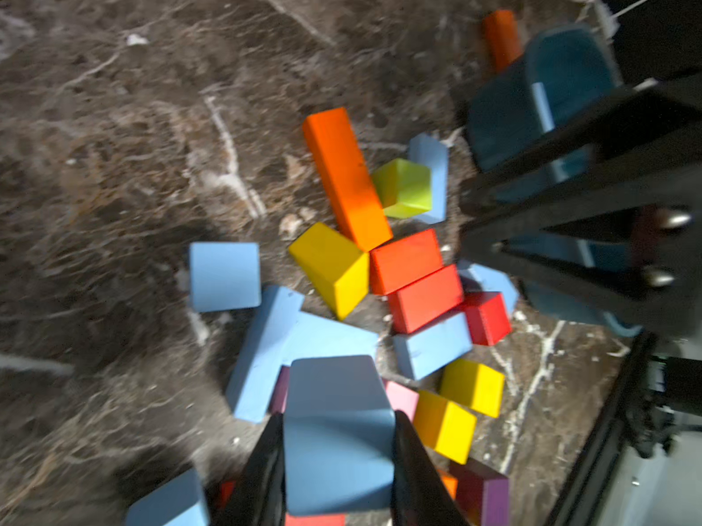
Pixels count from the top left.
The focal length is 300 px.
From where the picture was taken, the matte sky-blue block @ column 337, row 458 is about 7.8 centimetres away.
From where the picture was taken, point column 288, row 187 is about 18.5 centimetres away.
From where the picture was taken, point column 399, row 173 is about 19.6 centimetres away.
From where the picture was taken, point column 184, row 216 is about 15.3 centimetres away.
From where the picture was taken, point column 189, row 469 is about 14.6 centimetres away.
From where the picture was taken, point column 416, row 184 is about 20.2 centimetres away.
